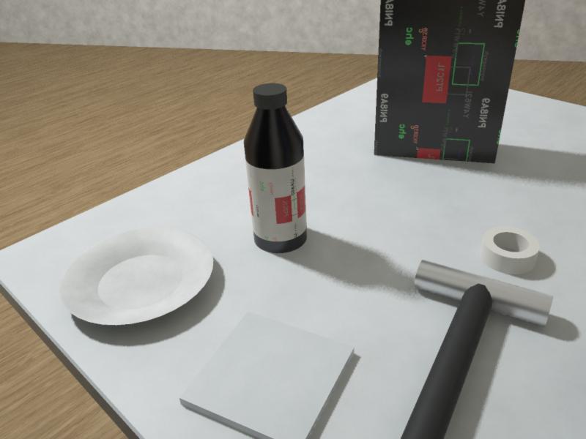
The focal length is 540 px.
the spot at column 364, row 217 minus the spot at column 455, row 385 depth - 22 cm
the bottle seen at column 275, row 173 distance from lens - 49 cm
distance from the bottle seen at column 275, row 173 to the hammer seen at column 464, row 337 - 21 cm
measured distance the spot at column 455, row 385 to the spot at column 501, row 311 - 10 cm
lens-to-spot at column 7, row 214 distance - 203 cm
measured depth of the hammer seen at column 464, row 337 - 41 cm
